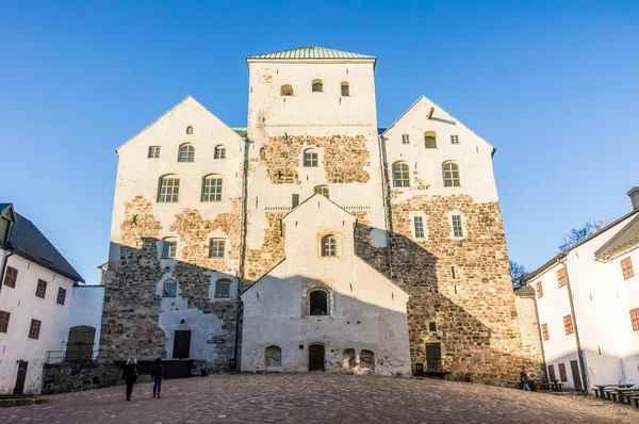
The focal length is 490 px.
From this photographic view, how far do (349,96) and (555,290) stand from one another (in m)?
16.7

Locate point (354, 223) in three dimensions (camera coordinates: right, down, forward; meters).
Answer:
(1.80, 0.58, 25.33)

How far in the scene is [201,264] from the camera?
2717cm

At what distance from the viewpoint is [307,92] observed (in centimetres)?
3153

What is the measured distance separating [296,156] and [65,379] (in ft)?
56.6

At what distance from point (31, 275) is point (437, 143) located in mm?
24044

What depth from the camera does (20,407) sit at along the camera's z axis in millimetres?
15930

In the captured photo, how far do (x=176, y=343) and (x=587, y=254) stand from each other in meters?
21.5

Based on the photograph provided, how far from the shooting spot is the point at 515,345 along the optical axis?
26250 mm

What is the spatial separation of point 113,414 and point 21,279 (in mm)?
15054

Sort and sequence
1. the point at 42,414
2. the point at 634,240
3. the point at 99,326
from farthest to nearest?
the point at 99,326 → the point at 634,240 → the point at 42,414

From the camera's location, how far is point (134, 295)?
2666cm

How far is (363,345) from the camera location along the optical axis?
2297 centimetres

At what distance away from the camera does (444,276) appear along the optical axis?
27.3m

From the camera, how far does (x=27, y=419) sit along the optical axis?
13195 mm

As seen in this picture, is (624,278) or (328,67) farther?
(328,67)

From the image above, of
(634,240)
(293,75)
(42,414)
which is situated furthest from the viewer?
(293,75)

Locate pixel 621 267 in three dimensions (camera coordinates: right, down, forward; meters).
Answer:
(14.21, 2.63, 22.97)

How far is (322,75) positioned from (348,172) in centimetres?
730

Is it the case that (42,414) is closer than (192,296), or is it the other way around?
(42,414)

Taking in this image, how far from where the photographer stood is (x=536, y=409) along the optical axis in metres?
15.9

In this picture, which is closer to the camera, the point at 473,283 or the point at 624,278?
the point at 624,278

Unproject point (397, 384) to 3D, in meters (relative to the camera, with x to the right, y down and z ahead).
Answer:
(3.06, 6.71, 19.05)
